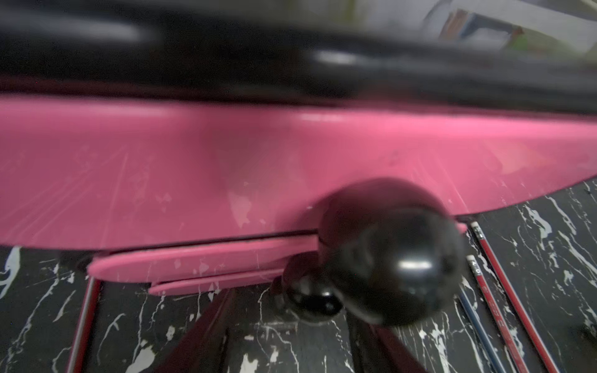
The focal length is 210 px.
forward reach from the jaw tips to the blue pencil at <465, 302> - 6.8 centimeters
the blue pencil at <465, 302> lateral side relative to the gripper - Right
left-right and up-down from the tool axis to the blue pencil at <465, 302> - Right 16.7 centimeters, down 9.9 centimeters
